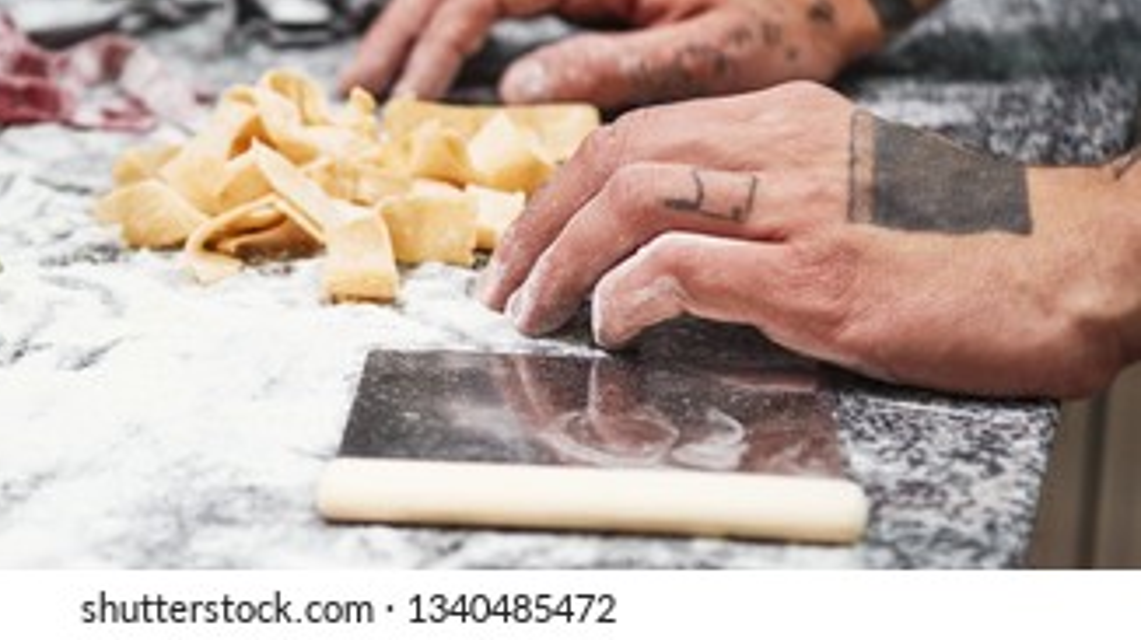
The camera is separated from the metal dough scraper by 92.1 cm.
